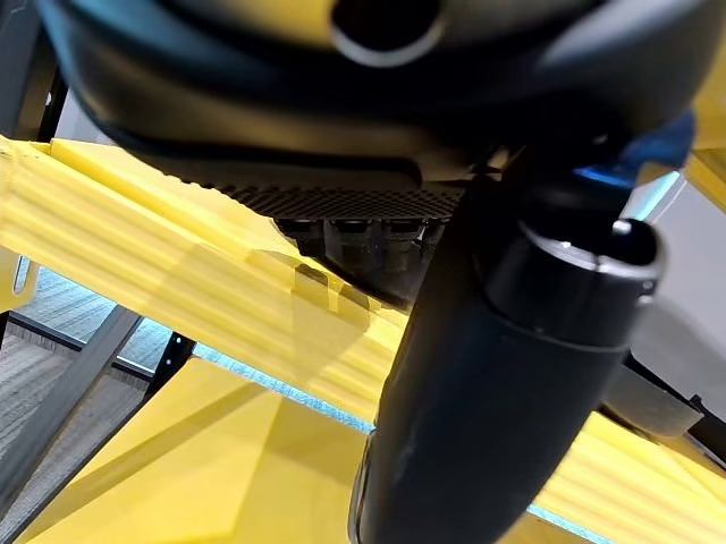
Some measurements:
Query: Please compute the straight-line distance between the spot at pixel (322, 287) and the spot at pixel (488, 431). Give it in inches.
Result: 3.6
Query: Which of the spot at pixel (445, 399) or the spot at pixel (222, 272) is the shorter distance from the camera?
Result: spot at pixel (445, 399)
Query: At what distance from the camera does the spot at pixel (488, 431) appear? Give it in inches.
Result: 2.7
Query: Does the spot at pixel (17, 231) or the spot at pixel (170, 486) sit farther from the camera?
Result: spot at pixel (170, 486)
